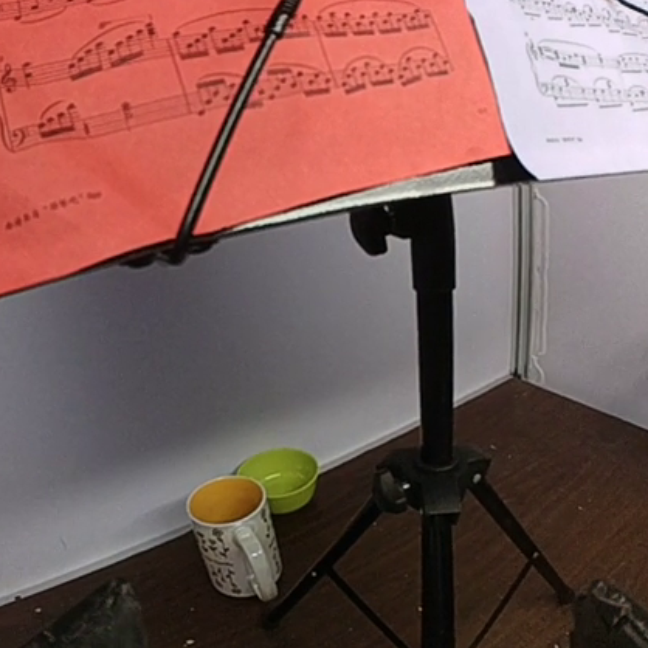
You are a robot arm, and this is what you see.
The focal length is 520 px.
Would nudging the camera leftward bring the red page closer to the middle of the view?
yes
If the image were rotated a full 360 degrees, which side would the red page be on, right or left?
left
